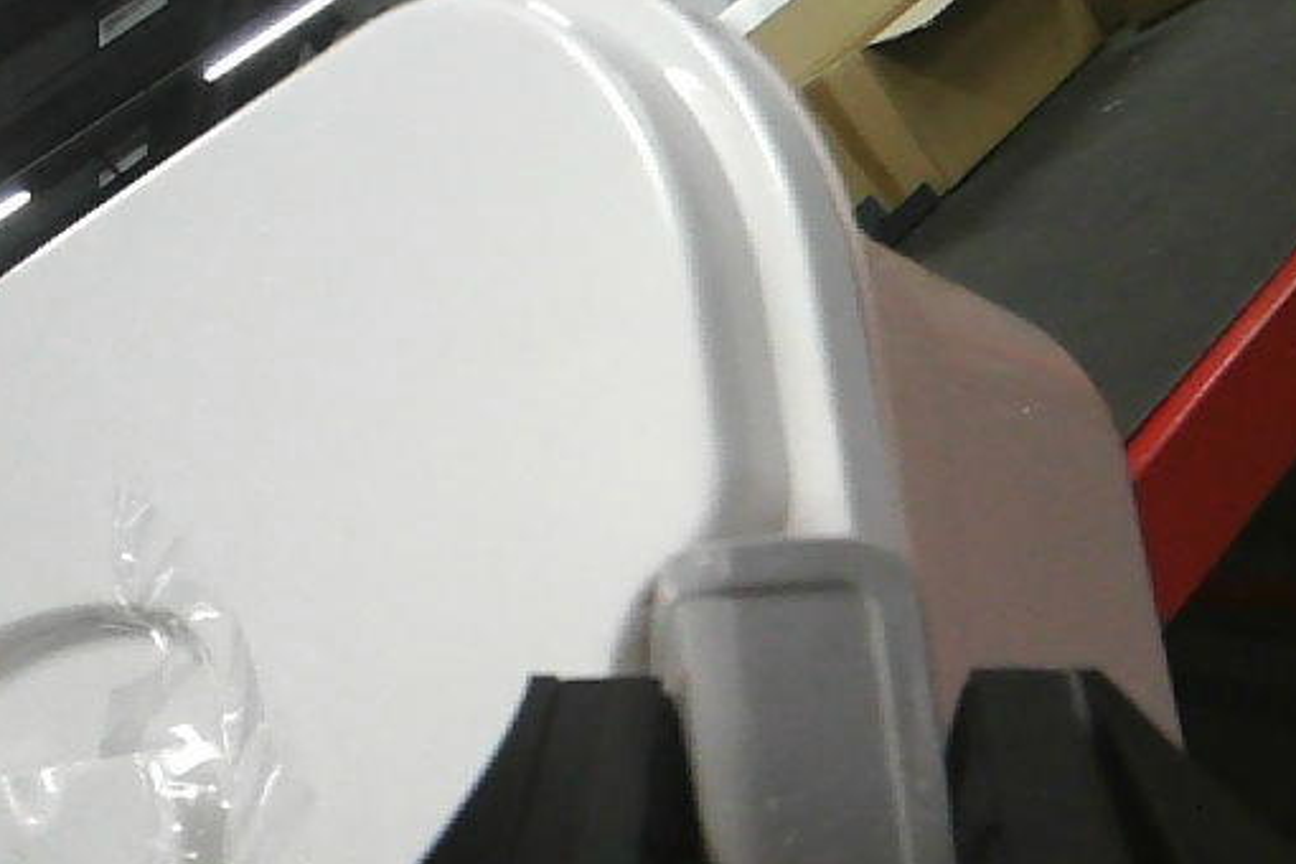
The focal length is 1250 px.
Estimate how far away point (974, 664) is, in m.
0.146
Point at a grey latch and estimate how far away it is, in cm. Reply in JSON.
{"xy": [789, 651], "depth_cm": 10.0}
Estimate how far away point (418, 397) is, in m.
0.145
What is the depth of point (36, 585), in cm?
19.0
